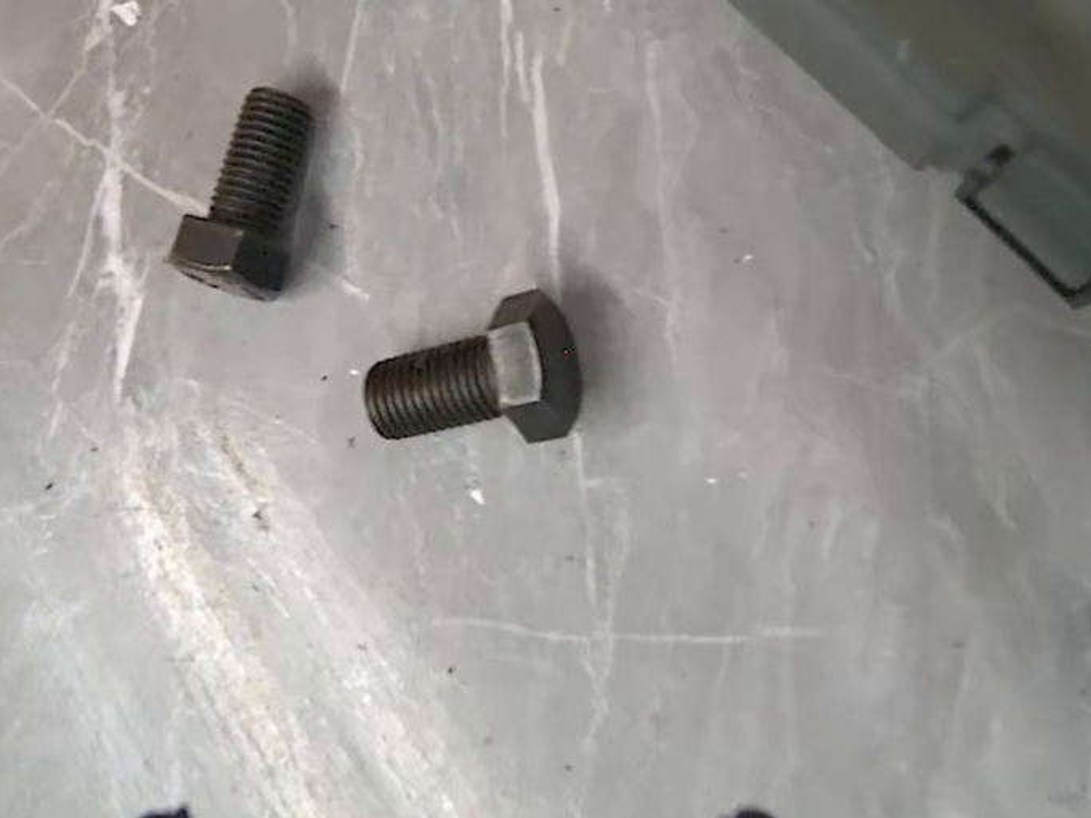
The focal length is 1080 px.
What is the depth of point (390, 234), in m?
0.234
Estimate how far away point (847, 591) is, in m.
0.199
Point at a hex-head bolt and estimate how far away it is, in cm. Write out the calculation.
Position in the image: (235, 246)
Endpoints: (220, 288), (289, 95)
Size in pixels = √((289 - 220)² + (288 - 95)²) = 205 px
Real size ≈ 4.2 cm
Depth = focal length · real size / size in pixels = 1080 · 4.2 / 205 = 22.1 cm
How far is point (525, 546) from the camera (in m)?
0.216
